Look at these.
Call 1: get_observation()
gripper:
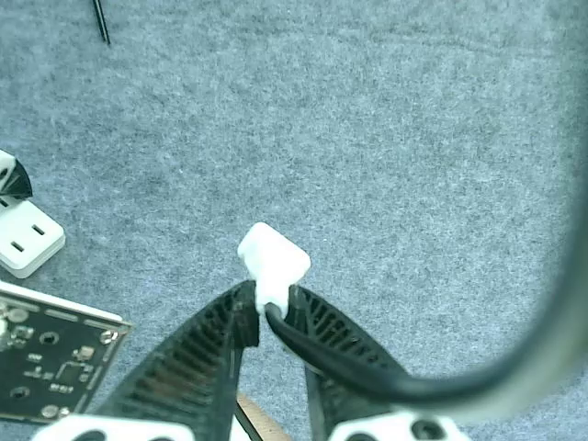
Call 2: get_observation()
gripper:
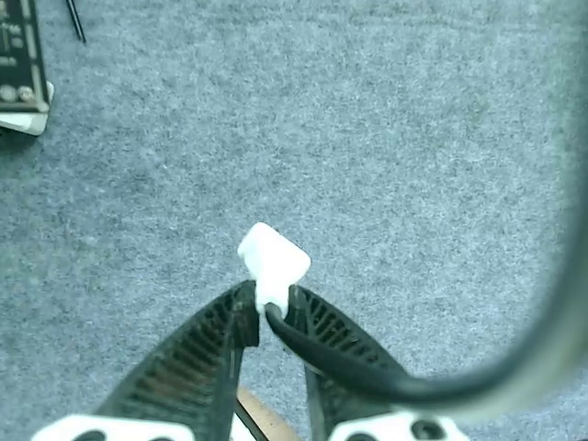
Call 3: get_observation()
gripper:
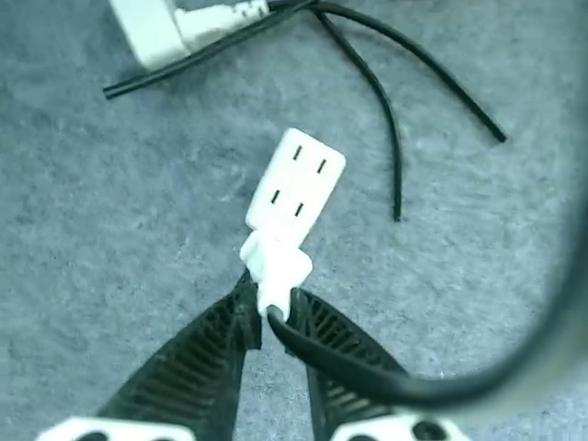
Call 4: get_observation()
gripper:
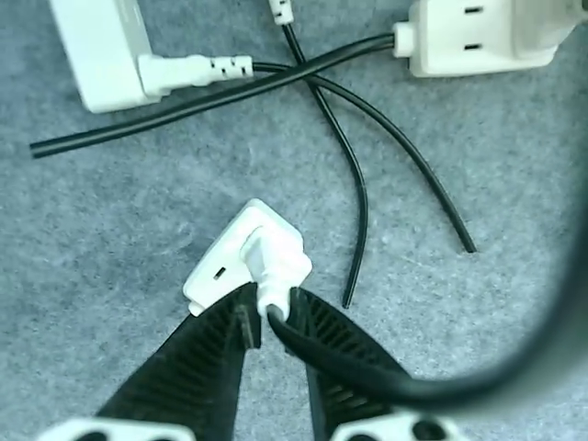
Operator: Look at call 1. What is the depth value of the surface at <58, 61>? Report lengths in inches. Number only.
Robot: 8.7
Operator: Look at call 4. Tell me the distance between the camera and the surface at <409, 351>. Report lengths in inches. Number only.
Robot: 7.9
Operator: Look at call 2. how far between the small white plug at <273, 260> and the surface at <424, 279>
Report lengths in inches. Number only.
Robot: 6.2
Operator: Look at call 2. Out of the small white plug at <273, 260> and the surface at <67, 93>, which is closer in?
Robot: small white plug at <273, 260>
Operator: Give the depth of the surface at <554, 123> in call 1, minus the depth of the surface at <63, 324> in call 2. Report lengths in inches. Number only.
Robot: 1.7
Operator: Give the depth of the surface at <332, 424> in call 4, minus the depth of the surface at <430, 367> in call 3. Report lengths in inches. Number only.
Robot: -5.2
